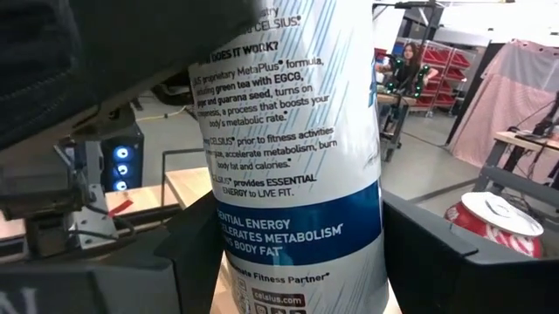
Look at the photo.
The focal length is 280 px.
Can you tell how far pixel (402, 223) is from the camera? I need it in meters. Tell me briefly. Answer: From the lens, pixel (402, 223) is about 0.082 meters away.
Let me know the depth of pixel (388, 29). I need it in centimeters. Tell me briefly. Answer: Measured from the camera, pixel (388, 29) is 412.3 centimeters away.
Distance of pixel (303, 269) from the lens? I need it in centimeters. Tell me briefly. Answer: From where the picture was taken, pixel (303, 269) is about 7.6 centimeters away.
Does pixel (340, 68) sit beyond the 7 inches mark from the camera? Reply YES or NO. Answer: NO
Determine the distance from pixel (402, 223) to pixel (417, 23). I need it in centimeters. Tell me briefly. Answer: Between pixel (402, 223) and pixel (417, 23), the distance is 516.4 centimeters.
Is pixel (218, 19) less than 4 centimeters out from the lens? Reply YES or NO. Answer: NO
